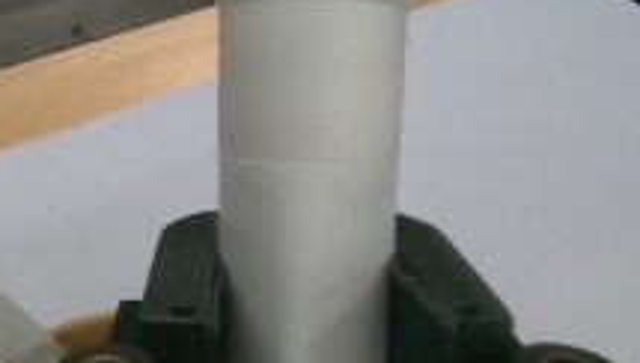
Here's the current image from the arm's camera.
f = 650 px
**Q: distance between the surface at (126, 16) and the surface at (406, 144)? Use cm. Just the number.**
134.1

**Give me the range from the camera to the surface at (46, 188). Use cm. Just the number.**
29.3

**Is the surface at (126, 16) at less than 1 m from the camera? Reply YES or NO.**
NO

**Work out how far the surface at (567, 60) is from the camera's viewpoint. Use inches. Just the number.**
17.3

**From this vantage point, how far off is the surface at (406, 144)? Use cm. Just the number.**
35.7

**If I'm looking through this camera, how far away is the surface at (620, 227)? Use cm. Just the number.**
33.4

